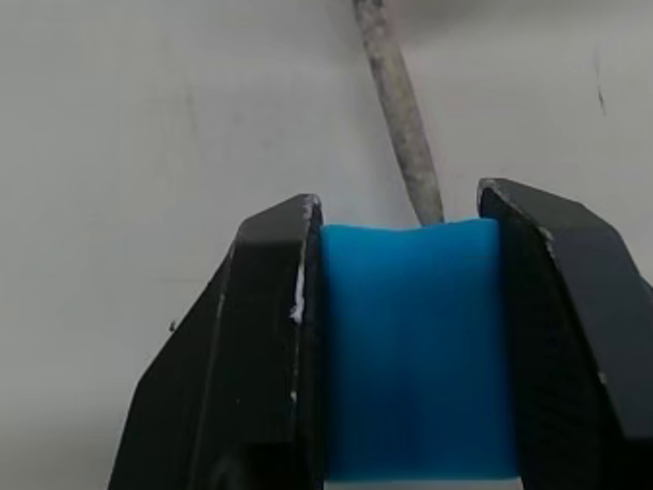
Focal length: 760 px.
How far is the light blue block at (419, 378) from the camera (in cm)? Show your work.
Actual size ≈ 2.7 cm
Opposite edges: (416, 228), (422, 478)
Size in the image = √((422 − 416)² + (478 − 228)²) = 250 px
Depth = focal length × actual size ÷ size in the image = 760 × 2.7 ÷ 250 = 8.2 cm
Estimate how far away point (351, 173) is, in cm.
11.8
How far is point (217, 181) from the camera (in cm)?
11.7
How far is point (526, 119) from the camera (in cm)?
12.3
